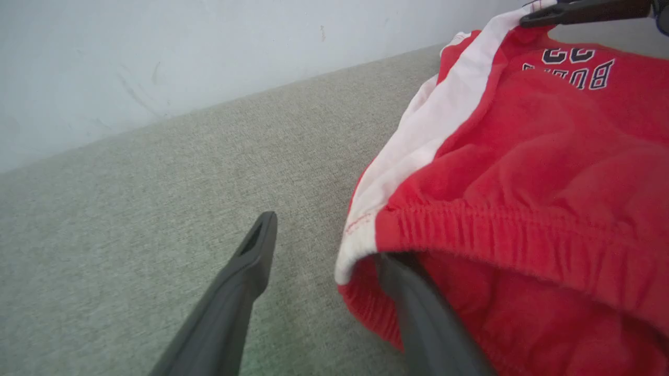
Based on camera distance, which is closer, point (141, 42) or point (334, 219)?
point (334, 219)

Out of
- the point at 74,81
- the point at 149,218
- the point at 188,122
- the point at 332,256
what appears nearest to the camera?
the point at 332,256

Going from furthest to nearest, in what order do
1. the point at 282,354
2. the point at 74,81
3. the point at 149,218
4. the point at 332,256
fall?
the point at 74,81
the point at 149,218
the point at 332,256
the point at 282,354

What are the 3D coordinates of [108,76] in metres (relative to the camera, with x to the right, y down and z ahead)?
(-0.272, -0.126, 0.300)

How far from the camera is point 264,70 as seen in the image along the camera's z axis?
0.382 meters

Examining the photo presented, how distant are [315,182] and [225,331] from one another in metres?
0.096

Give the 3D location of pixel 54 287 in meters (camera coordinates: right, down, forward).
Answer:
(-0.149, 0.057, 0.128)

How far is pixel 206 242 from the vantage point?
0.133 metres

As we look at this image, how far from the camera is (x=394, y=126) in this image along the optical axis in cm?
17.1

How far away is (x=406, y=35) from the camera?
44.7cm

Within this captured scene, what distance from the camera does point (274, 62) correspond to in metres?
0.380

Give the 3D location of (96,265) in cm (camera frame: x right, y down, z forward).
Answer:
(-12.8, 4.6, 13.3)

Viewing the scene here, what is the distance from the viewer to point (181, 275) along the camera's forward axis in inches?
4.83

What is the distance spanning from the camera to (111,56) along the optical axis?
0.287 metres

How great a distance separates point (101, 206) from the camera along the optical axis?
0.533 feet

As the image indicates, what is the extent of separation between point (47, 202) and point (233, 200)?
0.150m

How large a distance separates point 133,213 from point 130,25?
252 mm

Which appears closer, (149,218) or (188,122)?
(149,218)

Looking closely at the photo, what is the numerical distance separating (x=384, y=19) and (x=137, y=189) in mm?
417

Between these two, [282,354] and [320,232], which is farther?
[320,232]

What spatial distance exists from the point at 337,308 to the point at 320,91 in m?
0.172

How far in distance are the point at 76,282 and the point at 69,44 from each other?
28.4 cm

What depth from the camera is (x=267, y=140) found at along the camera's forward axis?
181 mm
